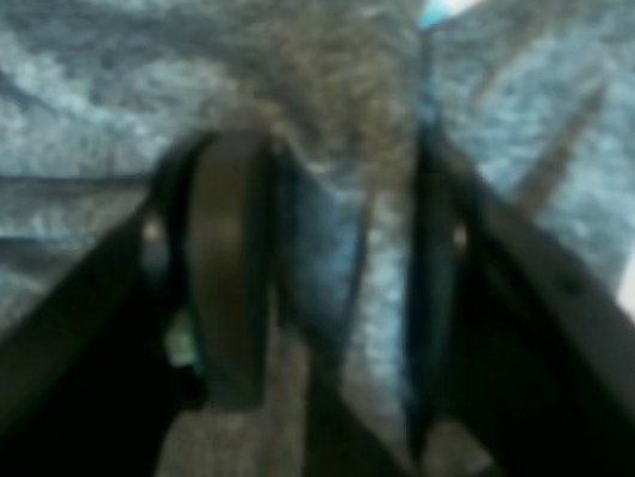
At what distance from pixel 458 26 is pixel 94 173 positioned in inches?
3.18

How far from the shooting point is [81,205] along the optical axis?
0.138 m

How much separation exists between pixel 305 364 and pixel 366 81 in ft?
0.177

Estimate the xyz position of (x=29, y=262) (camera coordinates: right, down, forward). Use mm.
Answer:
(-64, 5, 145)

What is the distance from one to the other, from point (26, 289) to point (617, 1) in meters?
0.133

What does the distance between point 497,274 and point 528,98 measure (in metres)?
0.043

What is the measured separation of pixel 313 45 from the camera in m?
0.126

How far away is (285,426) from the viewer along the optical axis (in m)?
0.128

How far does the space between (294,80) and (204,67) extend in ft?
0.064

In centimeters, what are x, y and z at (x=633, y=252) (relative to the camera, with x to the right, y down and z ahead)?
(5.8, 0.2, 11.8)

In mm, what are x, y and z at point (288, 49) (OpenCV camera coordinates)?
(-6, -37, 129)

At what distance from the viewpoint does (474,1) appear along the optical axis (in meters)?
0.129

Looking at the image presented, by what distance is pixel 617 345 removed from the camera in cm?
6.9

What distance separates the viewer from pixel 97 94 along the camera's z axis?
0.134 m

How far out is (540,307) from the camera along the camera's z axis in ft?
0.249

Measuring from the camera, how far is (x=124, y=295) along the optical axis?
81mm

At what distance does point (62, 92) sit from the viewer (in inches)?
5.36
